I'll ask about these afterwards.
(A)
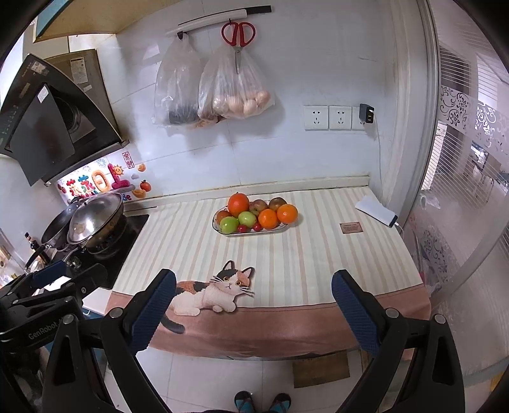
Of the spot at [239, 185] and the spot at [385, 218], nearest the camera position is the spot at [385, 218].
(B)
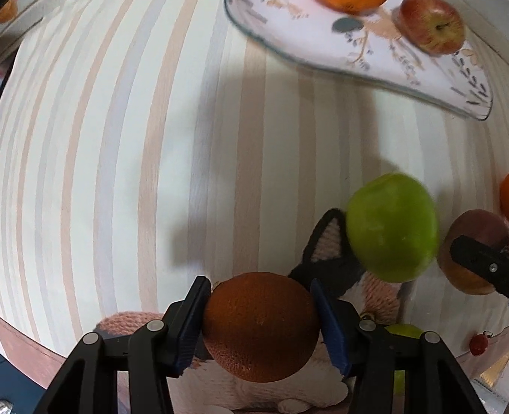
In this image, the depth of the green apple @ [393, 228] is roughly 0.09 m.
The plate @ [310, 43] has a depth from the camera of 0.14 m.
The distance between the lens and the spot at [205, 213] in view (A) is 0.77 m.
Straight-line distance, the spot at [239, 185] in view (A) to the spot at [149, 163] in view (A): 0.41 m.
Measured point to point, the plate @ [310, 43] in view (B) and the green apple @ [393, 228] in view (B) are 0.14 m apart.
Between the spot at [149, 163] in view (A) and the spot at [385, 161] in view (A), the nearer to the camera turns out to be the spot at [385, 161] in view (A).
